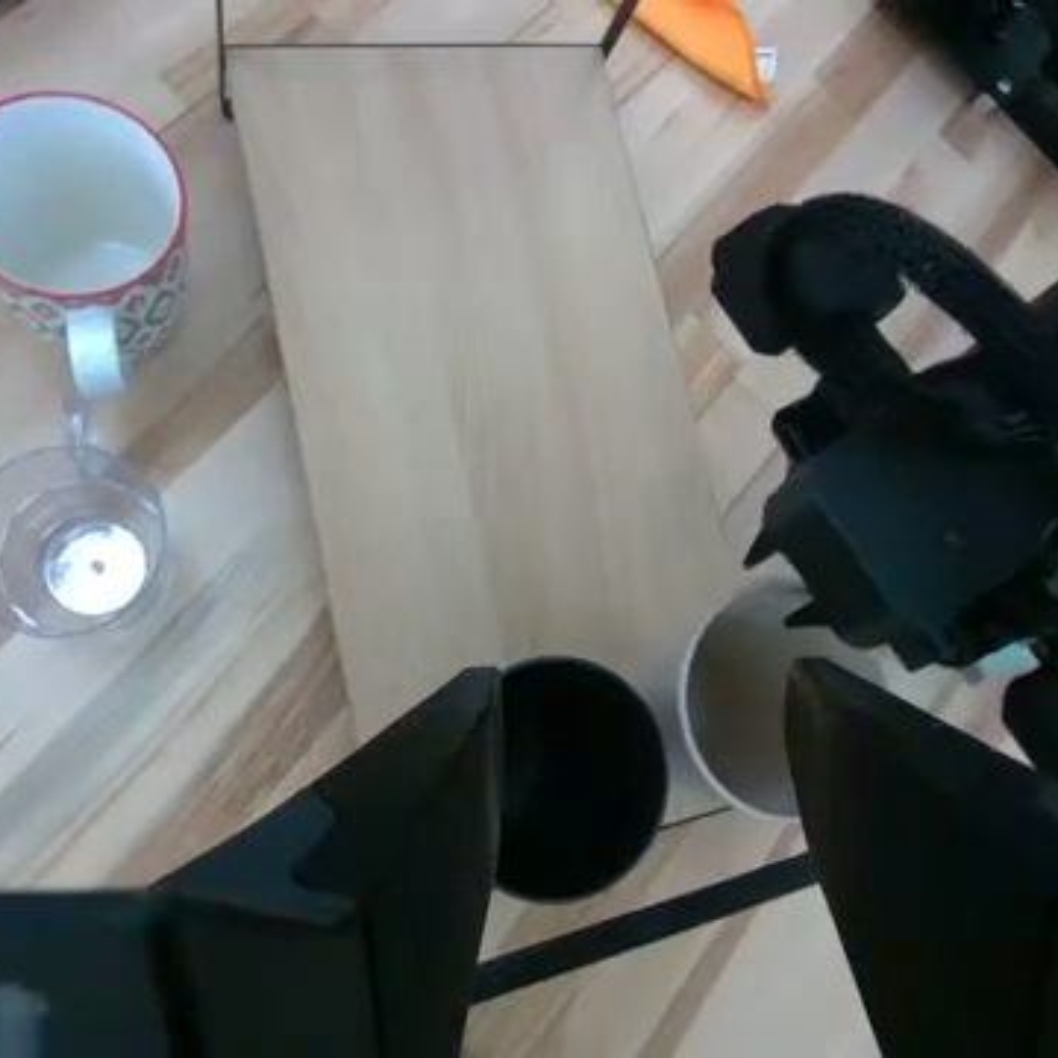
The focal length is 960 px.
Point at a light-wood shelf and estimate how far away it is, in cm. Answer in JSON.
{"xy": [459, 386], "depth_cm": 45.4}
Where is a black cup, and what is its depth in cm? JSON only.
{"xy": [580, 777], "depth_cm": 33.5}
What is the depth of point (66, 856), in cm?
40.9
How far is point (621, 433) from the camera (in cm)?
47.7
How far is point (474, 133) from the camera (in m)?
0.482
